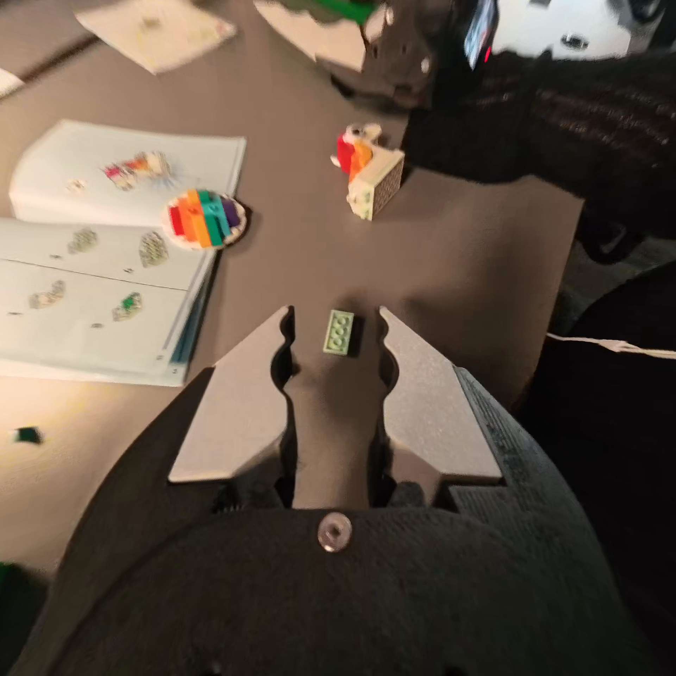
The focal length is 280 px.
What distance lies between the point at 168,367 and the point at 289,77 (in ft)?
1.164

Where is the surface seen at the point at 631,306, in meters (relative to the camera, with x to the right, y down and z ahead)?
(0.189, -0.020, 0.183)

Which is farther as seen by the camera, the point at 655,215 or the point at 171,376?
the point at 655,215

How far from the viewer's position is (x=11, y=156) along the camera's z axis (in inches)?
10.58

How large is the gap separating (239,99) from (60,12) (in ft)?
1.057

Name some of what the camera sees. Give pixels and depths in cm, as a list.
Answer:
- open instruction booklet (99, 255): 20.4 cm
- small pale green brick (340, 331): 20.0 cm
- grey table (310, 264): 22.7 cm

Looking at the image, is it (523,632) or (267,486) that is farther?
(267,486)

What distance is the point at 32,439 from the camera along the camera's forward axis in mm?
171

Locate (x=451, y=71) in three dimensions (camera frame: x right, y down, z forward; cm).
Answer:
(9.2, -21.5, 22.8)

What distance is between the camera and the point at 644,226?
248 mm

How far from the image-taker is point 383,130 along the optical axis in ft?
0.965

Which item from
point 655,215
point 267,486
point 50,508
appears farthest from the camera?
point 655,215

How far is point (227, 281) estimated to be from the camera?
218 mm

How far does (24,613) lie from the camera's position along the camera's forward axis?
13.9 cm

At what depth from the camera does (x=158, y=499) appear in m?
0.058

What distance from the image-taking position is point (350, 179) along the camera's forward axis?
243 mm

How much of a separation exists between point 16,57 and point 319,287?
48.3cm

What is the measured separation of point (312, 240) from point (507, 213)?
6.86 inches
